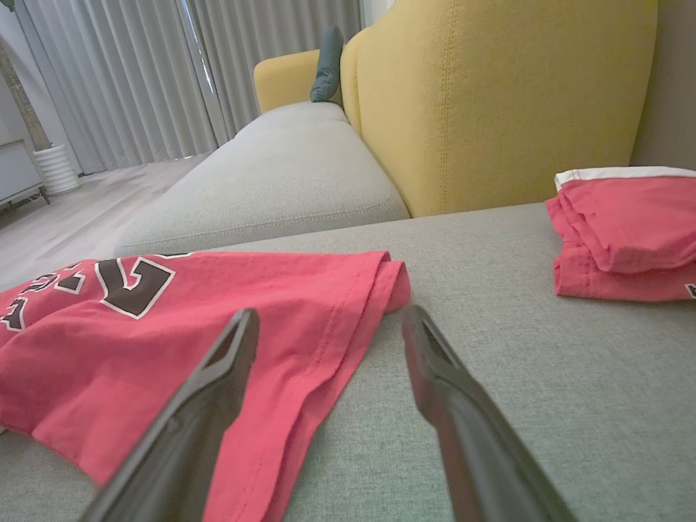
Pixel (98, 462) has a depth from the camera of 17 centimetres.
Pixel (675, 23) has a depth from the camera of 47 centimetres.
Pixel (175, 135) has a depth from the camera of 363 centimetres.
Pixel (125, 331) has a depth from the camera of 20 centimetres.
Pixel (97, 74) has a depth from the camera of 332 centimetres.
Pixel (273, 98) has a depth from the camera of 275 centimetres.
